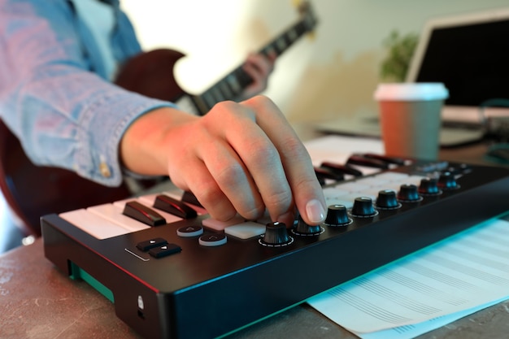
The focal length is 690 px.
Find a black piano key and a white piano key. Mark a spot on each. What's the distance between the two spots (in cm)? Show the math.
Black piano key: pixel (143, 214), depth ≈ 55.0 cm
White piano key: pixel (93, 223), depth ≈ 54.1 cm
Difference across the image ≈ 3.8 cm
Depth difference = 55.0 - 54.1 = 0.9 cm
Total distance = √(difference across the image² + depth difference²) = √(3.8² + 0.9²) = 3.9 cm
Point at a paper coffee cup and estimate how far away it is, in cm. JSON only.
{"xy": [411, 118], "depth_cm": 83.3}
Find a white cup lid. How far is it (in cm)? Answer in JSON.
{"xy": [411, 91], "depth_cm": 81.6}
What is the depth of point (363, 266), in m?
0.50
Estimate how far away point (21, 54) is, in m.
0.88
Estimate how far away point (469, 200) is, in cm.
57.9
